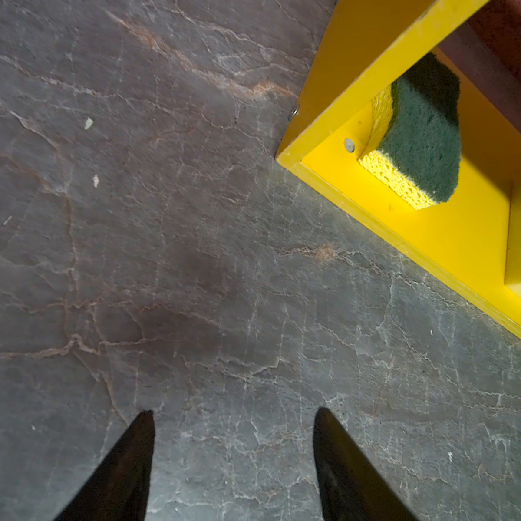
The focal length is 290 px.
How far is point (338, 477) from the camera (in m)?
0.074
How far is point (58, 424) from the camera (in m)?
0.124
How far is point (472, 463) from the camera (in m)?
0.216
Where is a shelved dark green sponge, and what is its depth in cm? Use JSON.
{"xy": [412, 150], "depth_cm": 19.7}
